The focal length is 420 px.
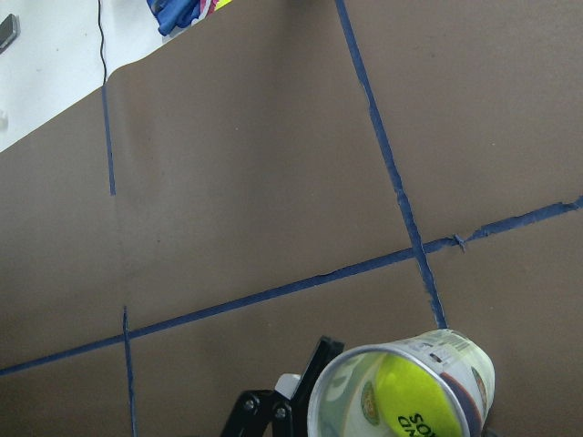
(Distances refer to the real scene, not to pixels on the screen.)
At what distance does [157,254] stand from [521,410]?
44.2 centimetres

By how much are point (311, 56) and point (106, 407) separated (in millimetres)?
523

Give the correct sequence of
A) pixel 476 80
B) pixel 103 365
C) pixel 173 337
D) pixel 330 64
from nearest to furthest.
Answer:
pixel 476 80 → pixel 330 64 → pixel 173 337 → pixel 103 365

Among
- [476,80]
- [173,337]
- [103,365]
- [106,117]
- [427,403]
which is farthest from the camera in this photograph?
[106,117]

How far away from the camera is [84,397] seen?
1.907 feet

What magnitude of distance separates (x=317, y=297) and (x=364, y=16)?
317mm

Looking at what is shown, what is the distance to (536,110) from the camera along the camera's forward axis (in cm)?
37.7

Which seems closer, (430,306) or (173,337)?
(430,306)

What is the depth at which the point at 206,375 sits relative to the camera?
49.3 centimetres

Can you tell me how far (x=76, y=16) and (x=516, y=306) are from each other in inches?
41.00

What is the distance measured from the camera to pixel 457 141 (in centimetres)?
40.4

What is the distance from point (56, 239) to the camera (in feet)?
2.20

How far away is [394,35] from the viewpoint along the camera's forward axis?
45.4cm

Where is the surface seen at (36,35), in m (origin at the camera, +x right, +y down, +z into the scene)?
(-0.618, -0.438, 1.013)

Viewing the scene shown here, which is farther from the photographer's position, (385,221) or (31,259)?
(31,259)

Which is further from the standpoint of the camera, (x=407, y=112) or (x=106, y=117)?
(x=106, y=117)

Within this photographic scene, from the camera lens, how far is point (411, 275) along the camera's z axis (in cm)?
40.3

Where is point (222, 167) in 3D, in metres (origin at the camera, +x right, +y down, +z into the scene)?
(-0.089, -0.064, 0.535)

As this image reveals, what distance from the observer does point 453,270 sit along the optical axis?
1.267 ft

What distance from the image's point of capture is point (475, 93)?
40.4 cm

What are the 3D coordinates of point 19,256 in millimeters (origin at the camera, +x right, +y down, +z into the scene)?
(-461, 66, 710)

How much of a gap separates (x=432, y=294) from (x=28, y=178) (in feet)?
2.29

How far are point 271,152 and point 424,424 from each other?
0.36 m
